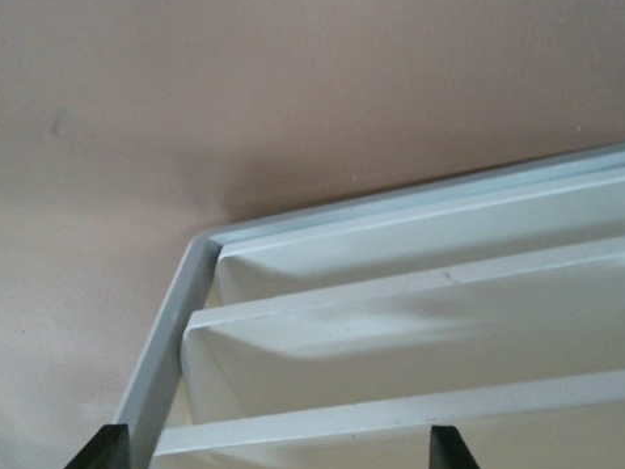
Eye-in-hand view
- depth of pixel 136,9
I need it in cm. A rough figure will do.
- 26cm.
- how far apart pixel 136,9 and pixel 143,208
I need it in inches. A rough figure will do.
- 5in.
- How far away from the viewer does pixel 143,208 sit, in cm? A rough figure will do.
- 33cm.
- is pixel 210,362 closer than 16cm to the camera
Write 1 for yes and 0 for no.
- 0
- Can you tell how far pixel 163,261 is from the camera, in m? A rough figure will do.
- 0.36m.
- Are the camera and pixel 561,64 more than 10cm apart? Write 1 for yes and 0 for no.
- 1
